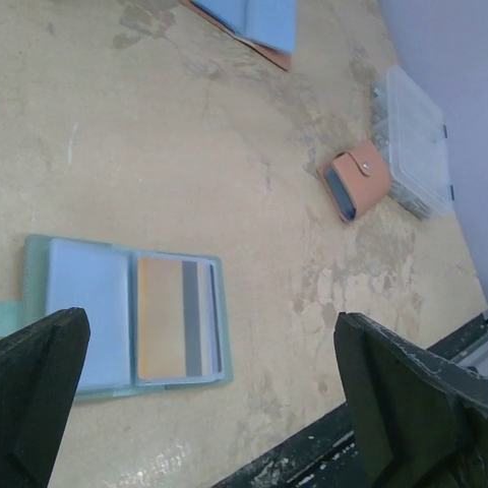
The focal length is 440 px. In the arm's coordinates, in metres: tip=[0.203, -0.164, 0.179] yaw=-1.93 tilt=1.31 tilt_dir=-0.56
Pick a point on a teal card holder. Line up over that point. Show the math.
Teal card holder: pixel (131, 315)
Going straight down, the gripper lands at: (52, 370)
Gap right in the picture ~ 0.045 m
Gap up in the picture ~ 0.040 m
Picture right, in the arm's axes = (cos(yaw), sin(yaw)) = (cos(-1.93), sin(-1.93)) = (-0.352, -0.936)
Picture up, in the arm's axes = (-sin(yaw), cos(yaw)) = (0.936, -0.352)
Move = gap right * picture right + gap up * picture up = 0.045 * (-0.352, -0.936) + 0.040 * (0.936, -0.352) = (0.022, -0.056) m
Target = tip + move = (0.203, -0.164) + (0.022, -0.056) = (0.225, -0.220) m
Length of the move = sqrt(0.022**2 + (-0.056)**2) = 0.060 m
Lined up before moving (within 0.02 m)? 0.060 >= 0.02, so no
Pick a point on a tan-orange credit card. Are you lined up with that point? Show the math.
Tan-orange credit card: pixel (174, 317)
Going straight down, the gripper lands at: (52, 370)
Gap right in the picture ~ 0.075 m
Gap up in the picture ~ 0.042 m
Picture right, in the arm's axes = (cos(yaw), sin(yaw)) = (cos(-1.93), sin(-1.93)) = (-0.352, -0.936)
Picture up, in the arm's axes = (-sin(yaw), cos(yaw)) = (0.936, -0.352)
Move = gap right * picture right + gap up * picture up = 0.075 * (-0.352, -0.936) + 0.042 * (0.936, -0.352) = (0.013, -0.085) m
Target = tip + move = (0.203, -0.164) + (0.013, -0.085) = (0.216, -0.249) m
Length of the move = sqrt(0.013**2 + (-0.085)**2) = 0.086 m
Lined up (within 0.02 m)? 0.086 >= 0.02, so no
